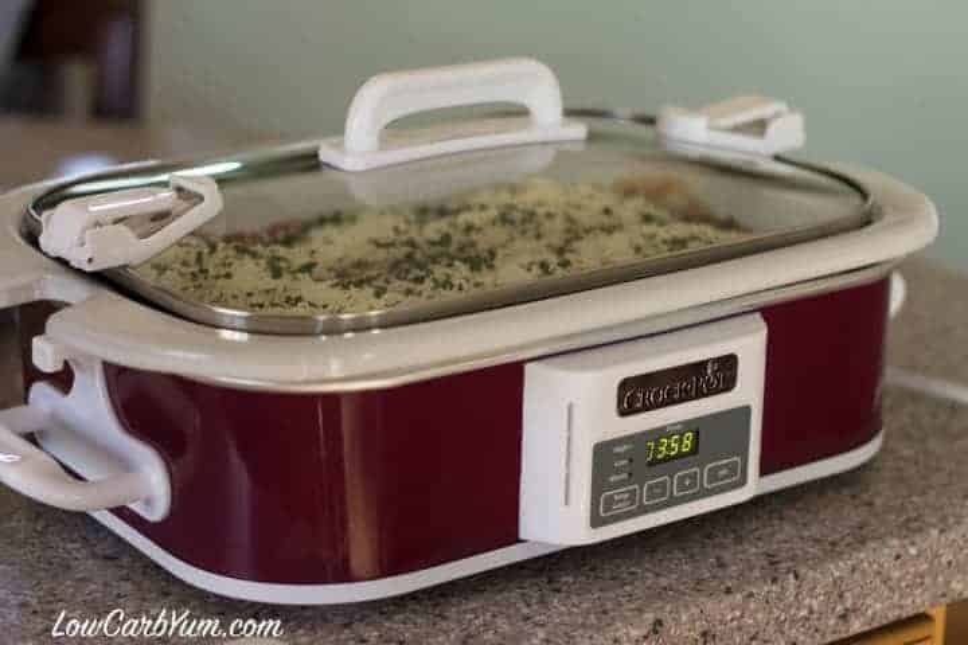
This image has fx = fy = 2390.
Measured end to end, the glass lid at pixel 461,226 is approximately 39.6 centimeters.
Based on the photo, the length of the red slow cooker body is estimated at 32.4 centimeters.
